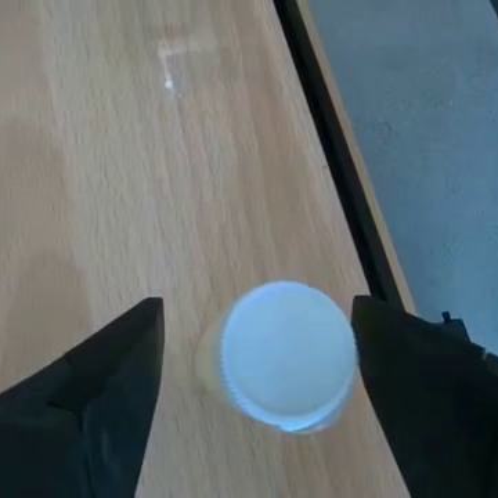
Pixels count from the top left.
The white-topped bottle less wide than 60 mm? Answer: yes
Depth estimate for the white-topped bottle, please. Answer: 82 mm
